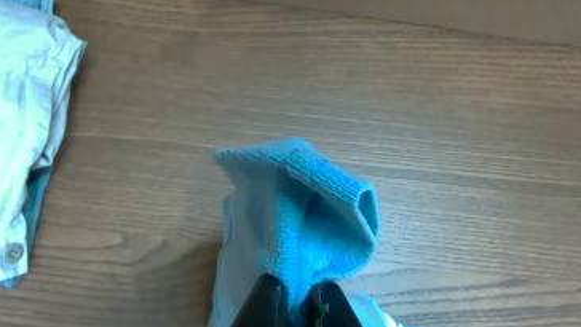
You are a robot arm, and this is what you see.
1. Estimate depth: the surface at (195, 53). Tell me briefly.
It's about 21 inches away.
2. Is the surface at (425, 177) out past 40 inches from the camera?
No
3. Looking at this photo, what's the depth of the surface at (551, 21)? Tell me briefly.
About 20 inches from the camera.
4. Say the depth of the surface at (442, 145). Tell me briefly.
20 inches from the camera.
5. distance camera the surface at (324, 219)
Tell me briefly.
Depth: 4 inches.
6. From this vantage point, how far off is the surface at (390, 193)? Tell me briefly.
I'd estimate 20 inches.
